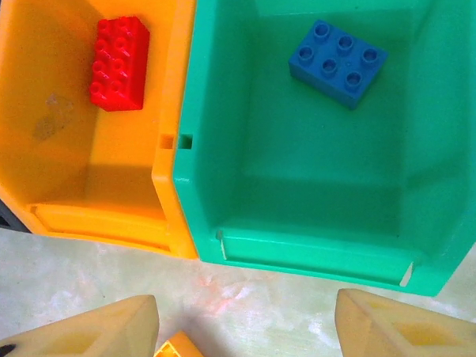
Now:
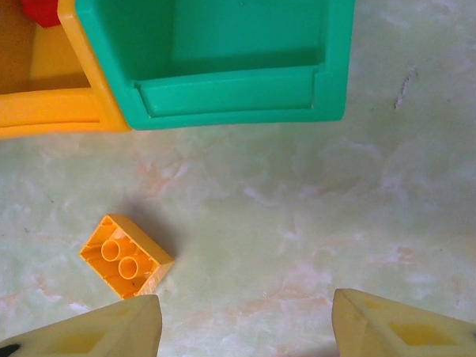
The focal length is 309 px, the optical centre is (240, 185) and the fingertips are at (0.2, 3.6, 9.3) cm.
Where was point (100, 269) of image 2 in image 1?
out of view
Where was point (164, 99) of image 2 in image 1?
[244, 247]
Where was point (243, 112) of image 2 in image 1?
[327, 274]
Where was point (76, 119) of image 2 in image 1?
[144, 241]
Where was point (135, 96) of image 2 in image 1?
[215, 244]
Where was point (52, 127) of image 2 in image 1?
[118, 241]
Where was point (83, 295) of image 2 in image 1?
out of view
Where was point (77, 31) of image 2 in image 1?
[168, 189]
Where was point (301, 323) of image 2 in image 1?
out of view
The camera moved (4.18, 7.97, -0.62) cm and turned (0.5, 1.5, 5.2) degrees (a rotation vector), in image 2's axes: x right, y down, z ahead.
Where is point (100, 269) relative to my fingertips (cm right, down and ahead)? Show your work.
Same point in image 1: out of view, so can't triangulate
Depth ≈ 18.6 cm
Right of the camera = (x - centre x) · depth / focal length = (100 - 240) · 18.6 / 309 = -8.4 cm
Down from the camera = (y - centre y) · depth / focal length = (269 - 185) · 18.6 / 309 = 5.1 cm
From the fingertips = (right, down, depth) - fingertips = (-8.4, 5.1, 18.6) - (0.2, 3.6, 9.3) = (-8.6, 1.5, 9.3) cm
Would the fingertips close on that exact spot? no
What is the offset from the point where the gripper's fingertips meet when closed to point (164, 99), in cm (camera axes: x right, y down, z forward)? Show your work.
Same point in image 1: (244, 247)
Lens distortion: small
Corrected for the turn = (244, 247) rotated by (-0.5, -1.5, -5.2) degrees = (242, 250)
Shift in y = 250 - 99 = 151 px
Pixels from centre = 250 - 185 = 65 px
Depth = (focal length · move down - pixels from centre · move ahead) / shift = (309 · 7.97 - 65 · (-0.62)) / 151 = (2462.73 - (-40.3)) / 151 = 2503.03 / 151 = 16.6 cm
Right of the camera = (x - centre x) · depth / focal length = (164 - 240) · 16.6 / 309 = -4.1 cm
Down from the camera = (y - centre y) · depth / focal length = (99 - 185) · 16.6 / 309 = -4.6 cm
From the fingertips = (right, down, depth) - fingertips = (-4.1, -4.6, 16.6) - (0.2, 3.6, 9.3) = (-4.3, -8.2, 7.3) cm
Would the fingertips close on that exact spot? no
